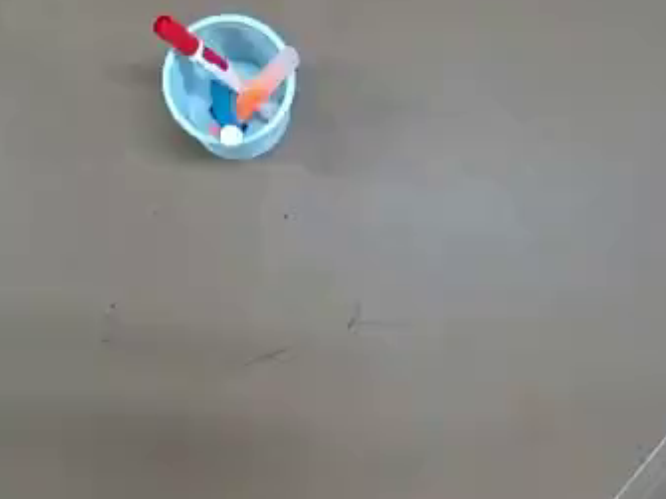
Question: Camera distance of the spot at <494, 490>?
[a] 222 mm
[b] 132 mm
[c] 372 mm
[d] 623 mm
Answer: d

Question: Report the depth value at the spot at <490, 122>.
[a] 323 mm
[b] 630 mm
[c] 165 mm
[d] 1231 mm
Answer: b

Question: distance from the spot at <494, 490> to the spot at <490, 122>?
[a] 301 mm
[b] 535 mm
Answer: a

Question: Along the viewing direction, how far away is the spot at <112, 124>?
[a] 5881 mm
[b] 2785 mm
[c] 1319 mm
[d] 625 mm
Answer: d

